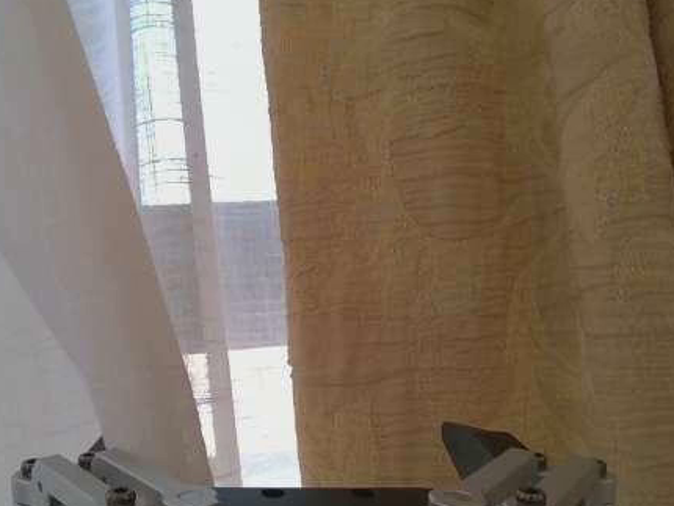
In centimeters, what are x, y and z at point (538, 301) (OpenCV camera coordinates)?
(11.9, 3.0, 38.2)

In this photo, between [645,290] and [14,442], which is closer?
[645,290]

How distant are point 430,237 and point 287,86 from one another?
143 mm

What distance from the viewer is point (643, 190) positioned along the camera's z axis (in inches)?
12.57

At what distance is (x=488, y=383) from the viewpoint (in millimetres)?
367

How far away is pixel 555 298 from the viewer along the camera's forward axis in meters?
0.374

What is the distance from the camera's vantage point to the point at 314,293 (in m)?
0.394

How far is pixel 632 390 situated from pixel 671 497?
0.052 meters

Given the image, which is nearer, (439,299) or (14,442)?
(439,299)

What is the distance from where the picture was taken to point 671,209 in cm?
32.1

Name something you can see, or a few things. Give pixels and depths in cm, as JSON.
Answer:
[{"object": "thicker yellow patterned drape", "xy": [485, 196], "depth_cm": 38.8}]

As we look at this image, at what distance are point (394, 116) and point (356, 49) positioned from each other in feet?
0.177

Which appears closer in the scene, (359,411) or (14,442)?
(359,411)

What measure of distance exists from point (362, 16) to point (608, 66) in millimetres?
157

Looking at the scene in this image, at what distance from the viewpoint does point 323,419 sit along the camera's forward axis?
383mm

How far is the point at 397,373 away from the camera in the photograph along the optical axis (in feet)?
1.218

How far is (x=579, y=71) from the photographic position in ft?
1.126

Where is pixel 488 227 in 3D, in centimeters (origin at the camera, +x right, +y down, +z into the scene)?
(8.9, -1.5, 38.5)
